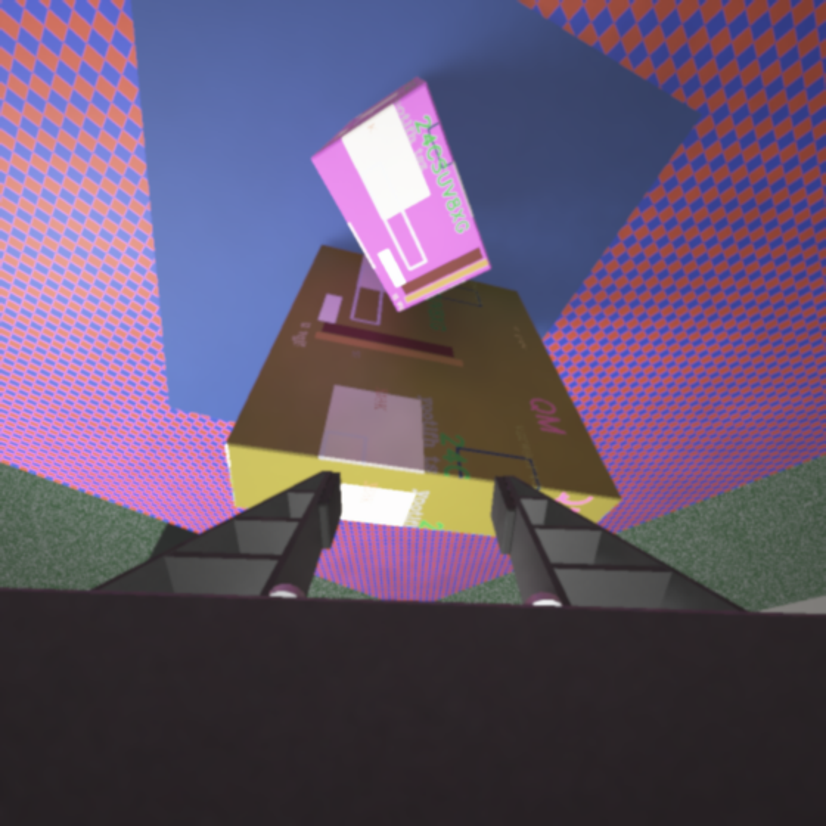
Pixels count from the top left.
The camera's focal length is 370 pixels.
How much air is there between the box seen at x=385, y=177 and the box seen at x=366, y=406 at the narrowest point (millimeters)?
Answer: 33
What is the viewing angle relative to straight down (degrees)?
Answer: 43
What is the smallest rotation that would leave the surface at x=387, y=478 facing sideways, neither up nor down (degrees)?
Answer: 90
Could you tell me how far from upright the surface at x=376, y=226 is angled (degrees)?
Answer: 90
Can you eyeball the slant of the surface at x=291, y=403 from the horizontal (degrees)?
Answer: 90
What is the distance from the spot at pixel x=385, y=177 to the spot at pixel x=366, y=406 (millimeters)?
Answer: 101
